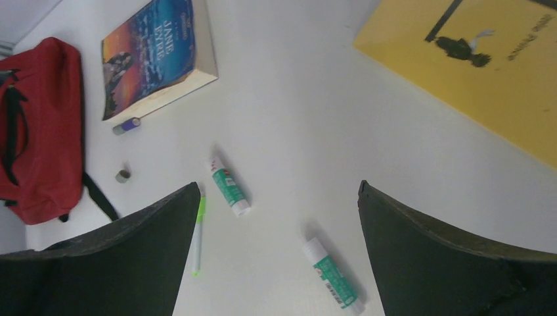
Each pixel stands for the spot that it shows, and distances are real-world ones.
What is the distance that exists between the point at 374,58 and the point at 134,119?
1.196 ft

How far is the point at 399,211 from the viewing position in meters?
0.10

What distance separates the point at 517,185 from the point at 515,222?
0.03 m

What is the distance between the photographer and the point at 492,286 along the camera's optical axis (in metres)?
0.06

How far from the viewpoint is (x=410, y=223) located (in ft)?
0.30

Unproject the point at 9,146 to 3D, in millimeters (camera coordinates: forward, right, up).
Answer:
(592, -573, 25)

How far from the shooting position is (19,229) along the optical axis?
0.70 metres

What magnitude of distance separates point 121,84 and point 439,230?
0.47 meters

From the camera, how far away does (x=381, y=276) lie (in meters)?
0.12

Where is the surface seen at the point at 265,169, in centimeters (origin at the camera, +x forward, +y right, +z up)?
(33.3, -1.9, -1.3)

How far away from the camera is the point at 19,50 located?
70.5 centimetres

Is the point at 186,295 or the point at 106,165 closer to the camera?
the point at 186,295

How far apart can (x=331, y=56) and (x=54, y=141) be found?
47.3 cm

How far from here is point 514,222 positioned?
8.64 inches

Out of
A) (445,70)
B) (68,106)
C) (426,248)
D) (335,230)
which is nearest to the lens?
(426,248)

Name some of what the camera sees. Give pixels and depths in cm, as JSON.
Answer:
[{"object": "yellow book", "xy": [479, 73], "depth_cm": 22.2}, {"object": "bag", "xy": [40, 126], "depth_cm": 48.2}]

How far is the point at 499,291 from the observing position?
0.181 ft

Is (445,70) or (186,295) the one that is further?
(186,295)
